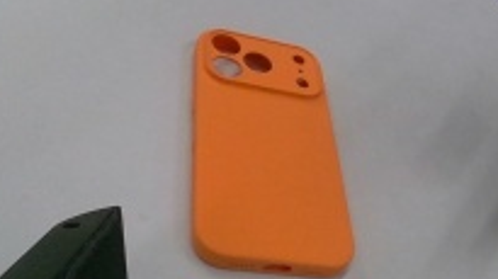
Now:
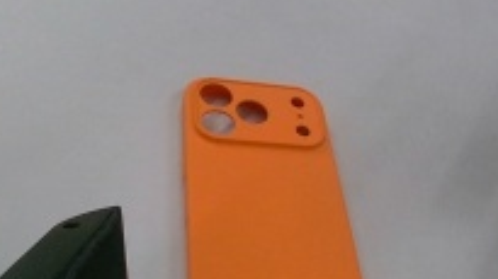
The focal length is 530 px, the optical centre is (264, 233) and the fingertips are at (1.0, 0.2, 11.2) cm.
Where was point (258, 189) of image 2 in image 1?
[260, 125]
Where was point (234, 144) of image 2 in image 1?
[240, 86]
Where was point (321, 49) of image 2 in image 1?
[322, 21]
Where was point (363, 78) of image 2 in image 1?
[358, 49]
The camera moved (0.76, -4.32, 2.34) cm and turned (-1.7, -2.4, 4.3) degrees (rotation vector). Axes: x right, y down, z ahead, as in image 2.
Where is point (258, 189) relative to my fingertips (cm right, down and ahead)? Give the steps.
In image 1: (260, 125)
Lens distortion: small
Without the rotation = (260, 125) rotated by (1.7, 2.4, -4.3) degrees = (273, 108)
Disparity in y = 108 - 189 = -81 px
Pixels from centre = 108 - 233 = -125 px
Depth = (focal length * move down - pixels from centre * move ahead) / disparity = (530 * (-4.32) - (-125) * 2.34) / (-81) = (-2289.6 - (-292.5)) / (-81) = -1997.1 / (-81) = 24.7 cm
Right of the camera = (x - centre x) * depth / focal length = (258 - 264) * 24.7 / 530 = -0.3 cm
Down from the camera = (y - centre y) * depth / focal length = (189 - 233) * 24.7 / 530 = -2.1 cm
Offset = (right, down, depth) - fingertips = (-0.3, -2.1, 24.7) - (1.0, 0.2, 11.2) = (-1.3, -2.3, 13.5) cm
Would closing now pinch that exact spot? no
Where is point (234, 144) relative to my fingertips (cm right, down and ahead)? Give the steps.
In image 1: (240, 86)
Lens distortion: small
Without the rotation = (240, 86) rotated by (1.7, 2.4, -4.3) degrees = (250, 71)
Disparity in y = 71 - 144 = -73 px
Pixels from centre = 71 - 233 = -162 px
Depth = (focal length * move down - pixels from centre * move ahead) / disparity = (530 * (-4.32) - (-162) * 2.34) / (-73) = (-2289.6 - (-379.08)) / (-73) = -1910.52 / (-73) = 26.2 cm
Right of the camera = (x - centre x) * depth / focal length = (234 - 264) * 26.2 / 530 = -1.5 cm
Down from the camera = (y - centre y) * depth / focal length = (144 - 233) * 26.2 / 530 = -4.4 cm
Offset = (right, down, depth) - fingertips = (-1.5, -4.4, 26.2) - (1.0, 0.2, 11.2) = (-2.5, -4.6, 15.0) cm
Would closing now pinch that exact spot? no
